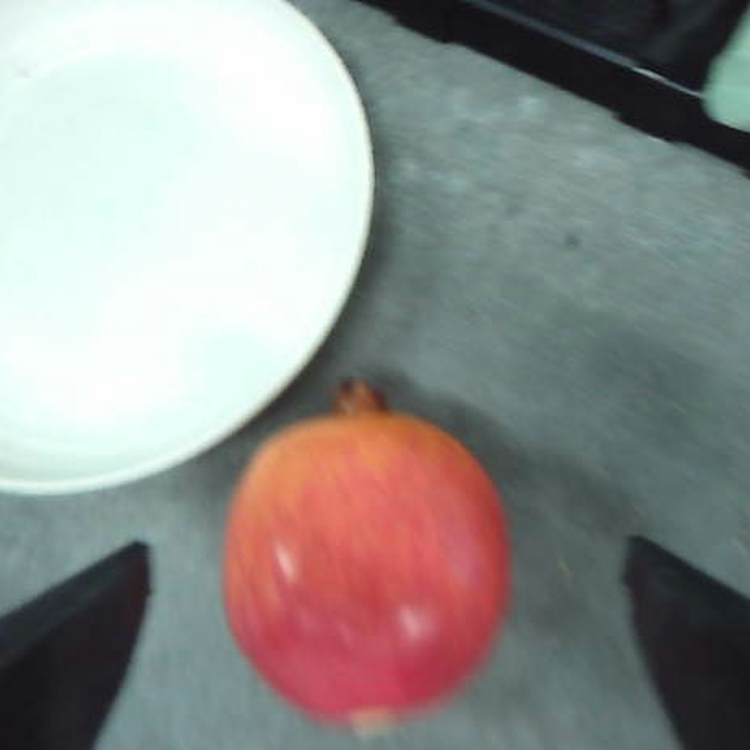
(1) Could a parallel gripper set to 10 cm close around the pomegranate? Reply YES or NO.
Solution: YES
(2) Quick check: how far is the white plate near (101, 228) from the pomegranate near (367, 560)?
Solution: Around 18.0 cm
(3) What's the camera's distance to the white plate?
Solution: Around 27.4 cm
